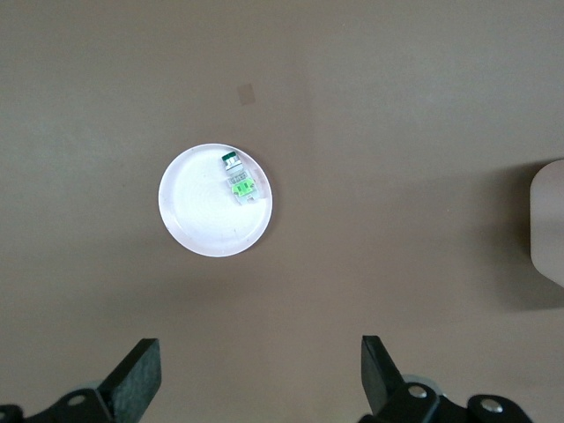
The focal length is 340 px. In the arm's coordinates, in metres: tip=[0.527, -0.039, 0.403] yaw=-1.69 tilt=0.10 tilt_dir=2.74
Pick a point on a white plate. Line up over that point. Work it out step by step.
White plate: at (203, 215)
Spot straight below the gripper: (285, 207)
Offset right in the picture ~ -0.138 m
Offset up in the picture ~ -0.010 m
Picture right, in the arm's axes = (cos(yaw), sin(yaw)) = (cos(-1.69), sin(-1.69)) = (-0.119, -0.993)
Picture up, in the arm's axes = (-sin(yaw), cos(yaw)) = (0.993, -0.119)
Move = offset right * picture right + offset up * picture up = -0.138 * (-0.119, -0.993) + (-0.010) * (0.993, -0.119) = (0.006, 0.138) m
New position = tip + move = (0.527, -0.039) + (0.006, 0.138) = (0.533, 0.099) m
Distance to move = sqrt(0.006**2 + 0.138**2) = 0.138 m
Lined up before the move (within 0.02 m)? 0.138 >= 0.02, so no
